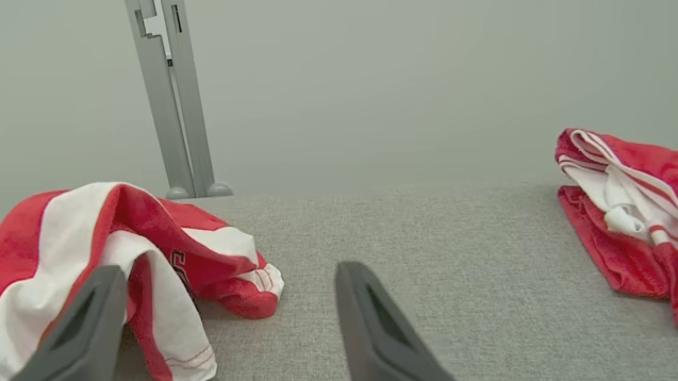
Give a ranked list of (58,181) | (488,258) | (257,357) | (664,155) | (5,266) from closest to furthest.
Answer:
1. (5,266)
2. (257,357)
3. (488,258)
4. (664,155)
5. (58,181)

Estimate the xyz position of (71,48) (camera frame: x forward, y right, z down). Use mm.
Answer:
(695, -370, -204)

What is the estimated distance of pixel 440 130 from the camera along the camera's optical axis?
784mm

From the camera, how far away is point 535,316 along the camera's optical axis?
29.5 cm

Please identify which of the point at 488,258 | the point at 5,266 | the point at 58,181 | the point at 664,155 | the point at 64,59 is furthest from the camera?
the point at 58,181

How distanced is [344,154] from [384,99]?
0.09 meters

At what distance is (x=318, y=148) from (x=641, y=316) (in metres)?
0.53

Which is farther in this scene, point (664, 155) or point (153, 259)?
point (664, 155)

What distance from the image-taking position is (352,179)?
80.5 centimetres

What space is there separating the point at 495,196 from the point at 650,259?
5.34 inches

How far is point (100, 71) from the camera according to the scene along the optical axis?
0.71 meters

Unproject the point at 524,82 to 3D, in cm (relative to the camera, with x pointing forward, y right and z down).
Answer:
(76.4, 23.0, -13.6)

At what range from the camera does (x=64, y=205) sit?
218mm

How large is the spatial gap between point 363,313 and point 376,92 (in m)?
0.68

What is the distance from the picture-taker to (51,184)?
769 mm

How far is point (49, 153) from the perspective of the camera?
0.75 metres

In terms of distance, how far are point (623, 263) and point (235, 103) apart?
54.1 cm

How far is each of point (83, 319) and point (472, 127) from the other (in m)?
0.74

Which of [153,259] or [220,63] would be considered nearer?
[153,259]

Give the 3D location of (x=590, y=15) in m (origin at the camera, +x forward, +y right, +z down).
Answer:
(0.734, 0.294, -0.208)

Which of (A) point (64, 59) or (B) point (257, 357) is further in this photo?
(A) point (64, 59)

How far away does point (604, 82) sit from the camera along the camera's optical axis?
771 mm

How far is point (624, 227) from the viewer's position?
1.075 ft
